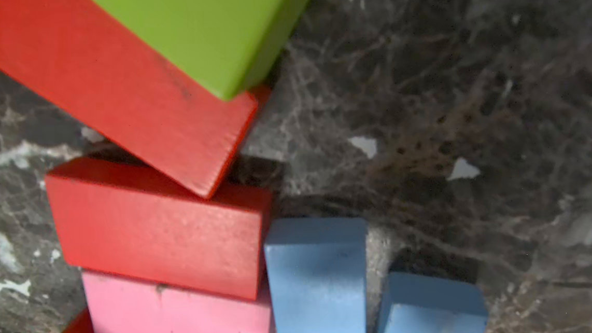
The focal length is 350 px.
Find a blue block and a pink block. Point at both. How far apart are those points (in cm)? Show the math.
Blue block: at (314, 250), depth ~ 9.6 cm
Pink block: at (155, 317), depth ~ 11.3 cm
Difference in the image plane ~ 5.6 cm
Depth difference = 11.3 - 9.6 = 1.7 cm
Straight-line distance = sqrt(difference in the image plane**2 + depth difference**2) = sqrt(5.6**2 + 1.7**2) = 5.9 cm
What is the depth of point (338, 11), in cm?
8.4
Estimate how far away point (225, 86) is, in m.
0.065
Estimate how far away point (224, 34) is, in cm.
6.1
